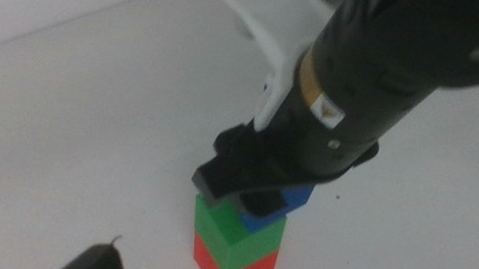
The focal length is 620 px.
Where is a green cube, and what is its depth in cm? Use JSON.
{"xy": [237, 247], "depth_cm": 44.9}
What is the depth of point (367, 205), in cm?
59.1
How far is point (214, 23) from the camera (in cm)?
72.0
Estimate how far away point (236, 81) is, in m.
0.670
